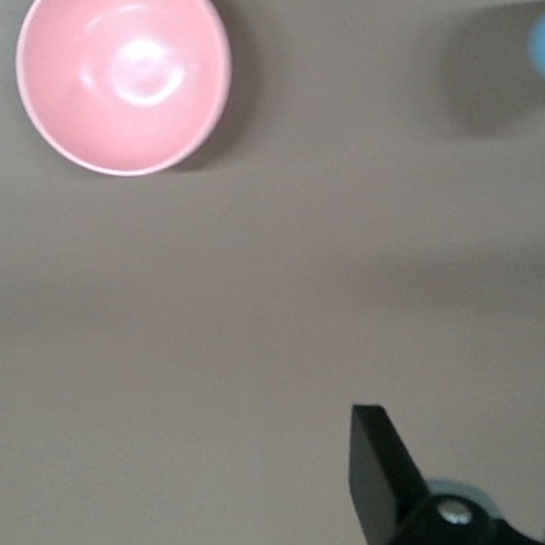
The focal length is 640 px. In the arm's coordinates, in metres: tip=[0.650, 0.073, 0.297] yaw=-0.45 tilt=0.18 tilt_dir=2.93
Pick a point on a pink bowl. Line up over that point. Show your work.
Pink bowl: at (122, 60)
Where the gripper would land: (265, 205)
Error right in the image ~ -0.097 m
Error up in the image ~ 0.103 m
Image right, in the arm's axes = (cos(yaw), sin(yaw)) = (cos(-0.45), sin(-0.45)) = (0.900, -0.435)
Image up, in the arm's axes = (-sin(yaw), cos(yaw)) = (0.435, 0.900)
Move = error right * image right + error up * image up = -0.097 * (0.900, -0.435) + 0.103 * (0.435, 0.900) = (-0.042, 0.135) m
New position = tip + move = (0.650, 0.073) + (-0.042, 0.135) = (0.608, 0.208) m
Length of the move = sqrt((-0.042)**2 + 0.135**2) = 0.141 m
Lined up before the move (within 0.02 m)? 0.141 >= 0.02, so no
